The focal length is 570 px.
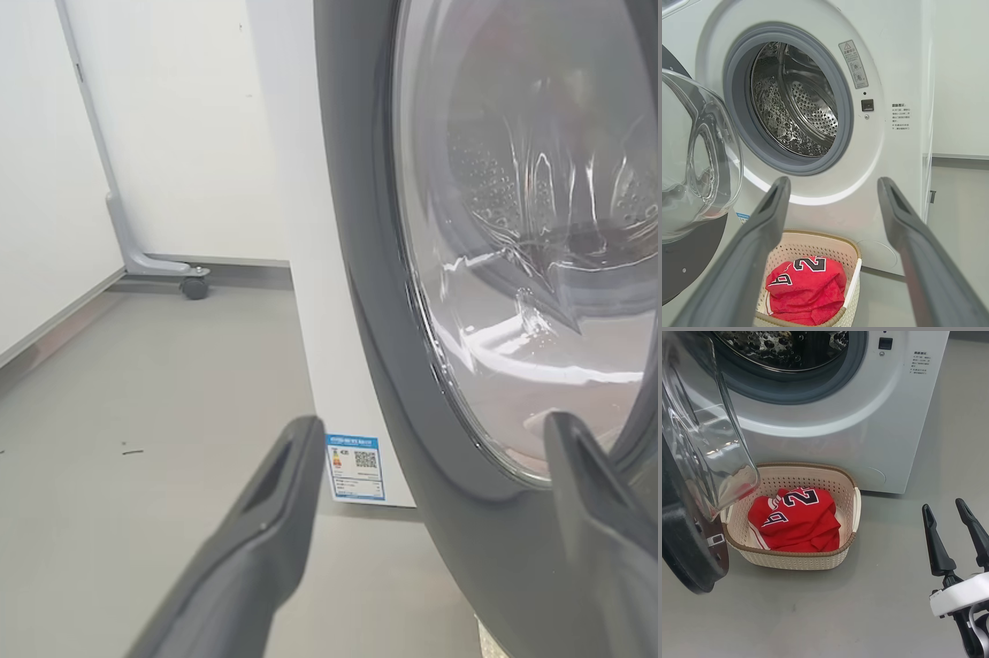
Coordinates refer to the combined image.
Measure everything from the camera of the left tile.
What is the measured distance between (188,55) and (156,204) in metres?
0.318

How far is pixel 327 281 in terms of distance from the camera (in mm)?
520

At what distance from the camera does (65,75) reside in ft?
3.609

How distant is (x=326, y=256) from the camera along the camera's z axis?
50.6 cm

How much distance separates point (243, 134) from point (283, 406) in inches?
21.51

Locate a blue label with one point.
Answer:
[356, 467]

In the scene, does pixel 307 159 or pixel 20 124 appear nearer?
pixel 307 159

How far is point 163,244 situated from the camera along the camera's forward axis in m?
1.301

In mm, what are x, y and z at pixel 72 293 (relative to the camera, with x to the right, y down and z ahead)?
(-504, -71, 1213)

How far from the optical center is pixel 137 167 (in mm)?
1210

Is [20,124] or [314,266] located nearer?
[314,266]

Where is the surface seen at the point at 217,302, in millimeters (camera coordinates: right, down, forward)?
(-224, -57, 1225)

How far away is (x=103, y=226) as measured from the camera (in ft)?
4.135

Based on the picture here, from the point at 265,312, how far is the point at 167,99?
1.440ft

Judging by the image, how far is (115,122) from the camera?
3.832 feet

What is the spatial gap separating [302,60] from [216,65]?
2.357 ft

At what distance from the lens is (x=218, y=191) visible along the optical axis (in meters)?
1.191
